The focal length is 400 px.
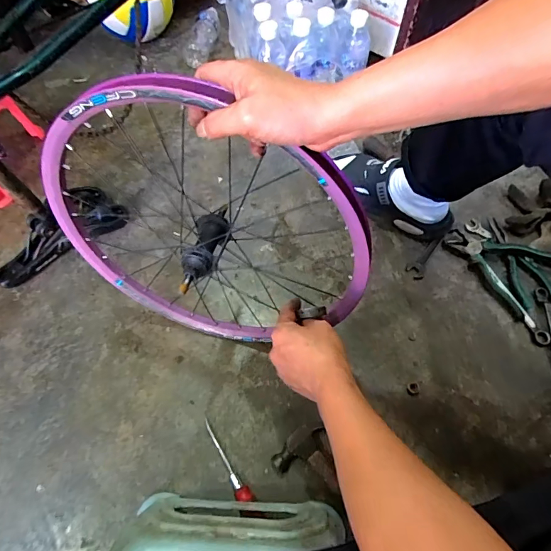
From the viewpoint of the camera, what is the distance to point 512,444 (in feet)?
1.92

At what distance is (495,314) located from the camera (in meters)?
0.70

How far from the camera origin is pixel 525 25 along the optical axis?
0.26 meters

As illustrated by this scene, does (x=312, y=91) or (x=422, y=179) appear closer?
(x=312, y=91)

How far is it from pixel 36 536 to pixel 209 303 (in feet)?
1.31

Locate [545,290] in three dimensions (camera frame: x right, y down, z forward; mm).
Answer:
(480, 26, 708)

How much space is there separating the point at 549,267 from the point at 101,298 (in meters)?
0.82

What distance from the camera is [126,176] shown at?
82.5 centimetres

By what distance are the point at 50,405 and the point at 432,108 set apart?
0.65 m

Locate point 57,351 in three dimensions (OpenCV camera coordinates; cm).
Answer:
(-35.8, 12.5, 65.3)

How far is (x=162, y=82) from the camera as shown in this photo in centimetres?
36.5

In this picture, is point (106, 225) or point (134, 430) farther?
point (106, 225)

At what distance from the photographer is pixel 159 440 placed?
596mm

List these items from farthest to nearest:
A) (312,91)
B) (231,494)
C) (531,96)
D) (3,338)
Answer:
(3,338), (231,494), (312,91), (531,96)

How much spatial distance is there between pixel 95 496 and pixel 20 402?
0.20m

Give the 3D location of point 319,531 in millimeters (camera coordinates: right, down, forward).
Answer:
(46, 268, 417)

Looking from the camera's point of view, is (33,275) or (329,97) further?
(33,275)

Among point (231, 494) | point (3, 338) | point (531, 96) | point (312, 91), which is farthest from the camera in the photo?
point (3, 338)

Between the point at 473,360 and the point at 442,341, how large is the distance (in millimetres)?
63

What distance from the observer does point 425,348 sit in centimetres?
66.4

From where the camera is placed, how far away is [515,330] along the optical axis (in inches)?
26.94

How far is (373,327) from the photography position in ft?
2.24

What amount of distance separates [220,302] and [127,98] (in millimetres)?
397
